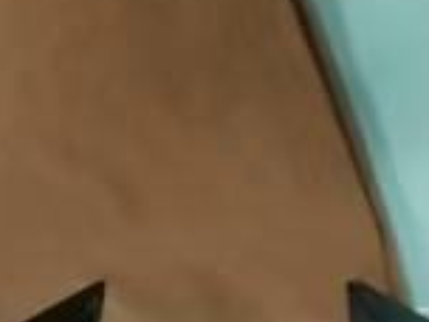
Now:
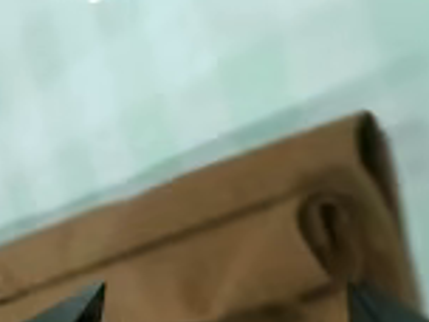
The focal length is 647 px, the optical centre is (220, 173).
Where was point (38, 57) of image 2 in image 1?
out of view
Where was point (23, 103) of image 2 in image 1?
out of view
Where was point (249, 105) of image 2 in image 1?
out of view
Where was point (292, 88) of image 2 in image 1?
out of view
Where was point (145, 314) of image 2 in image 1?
out of view
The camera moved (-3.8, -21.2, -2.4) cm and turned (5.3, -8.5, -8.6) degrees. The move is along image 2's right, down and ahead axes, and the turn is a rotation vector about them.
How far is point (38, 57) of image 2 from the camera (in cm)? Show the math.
In image 1: out of view, so can't triangulate
Estimated depth ≈ 38.7 cm
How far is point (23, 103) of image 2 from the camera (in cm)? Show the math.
In image 1: out of view, so can't triangulate
Estimated depth ≈ 41.0 cm
